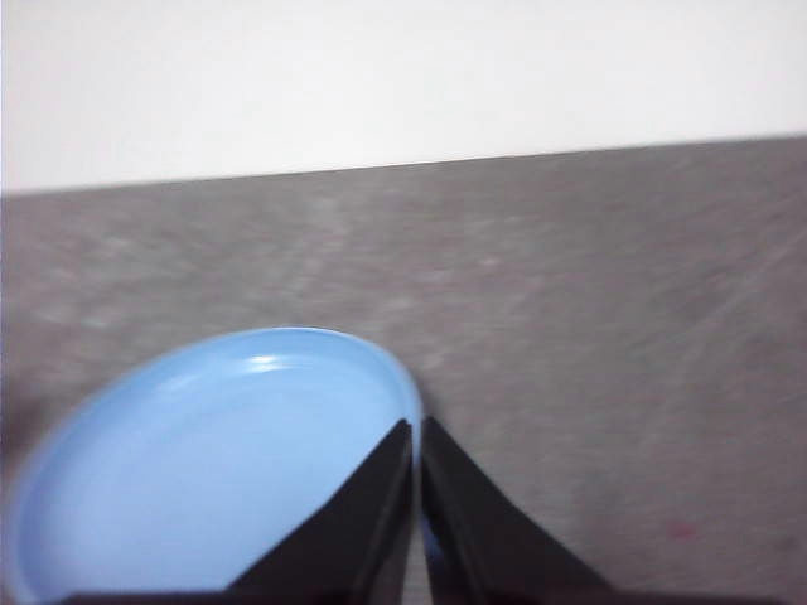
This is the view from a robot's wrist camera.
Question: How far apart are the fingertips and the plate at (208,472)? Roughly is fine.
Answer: About 222 millimetres

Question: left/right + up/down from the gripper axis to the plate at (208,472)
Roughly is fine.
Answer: 110 millimetres left, 124 millimetres down

